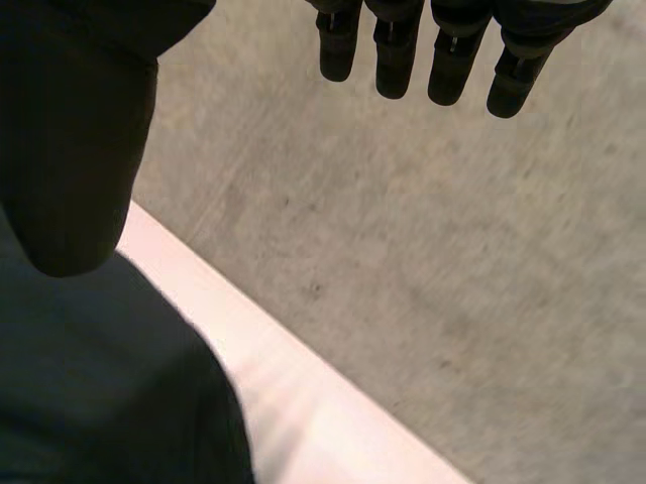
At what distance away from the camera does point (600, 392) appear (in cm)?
49.1

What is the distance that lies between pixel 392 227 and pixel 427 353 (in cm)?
17.9

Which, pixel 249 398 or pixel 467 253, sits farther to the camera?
pixel 467 253

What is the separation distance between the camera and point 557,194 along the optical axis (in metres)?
0.493

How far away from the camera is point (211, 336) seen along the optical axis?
17.55 inches

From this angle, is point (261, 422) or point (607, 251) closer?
point (261, 422)

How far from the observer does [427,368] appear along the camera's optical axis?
1.783ft

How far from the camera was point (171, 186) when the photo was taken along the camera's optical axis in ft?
2.070

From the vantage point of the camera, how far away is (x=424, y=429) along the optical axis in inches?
21.58

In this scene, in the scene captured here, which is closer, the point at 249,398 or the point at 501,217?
the point at 249,398

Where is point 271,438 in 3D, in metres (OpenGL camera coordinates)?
(-0.044, -0.183, -0.362)

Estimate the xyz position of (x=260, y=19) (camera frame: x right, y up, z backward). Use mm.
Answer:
(-86, 322, -580)

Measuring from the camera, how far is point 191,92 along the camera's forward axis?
0.614 metres

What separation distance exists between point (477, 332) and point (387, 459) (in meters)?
0.198

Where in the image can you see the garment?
(100, 383)

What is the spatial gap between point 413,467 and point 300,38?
0.586 metres

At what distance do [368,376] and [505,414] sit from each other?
0.184 metres

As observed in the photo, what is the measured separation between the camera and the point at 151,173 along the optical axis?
638 millimetres
